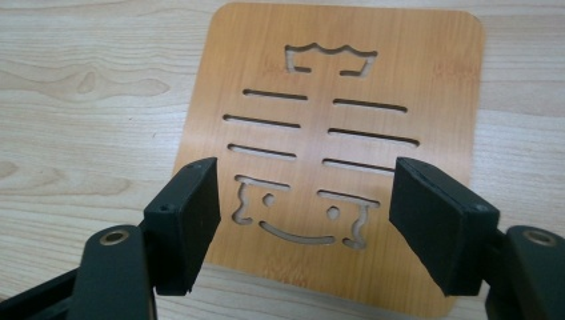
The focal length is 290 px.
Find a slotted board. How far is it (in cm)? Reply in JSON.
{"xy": [336, 88], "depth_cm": 14.5}
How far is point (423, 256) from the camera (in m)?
0.08
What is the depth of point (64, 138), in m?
0.18
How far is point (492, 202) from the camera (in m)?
0.12
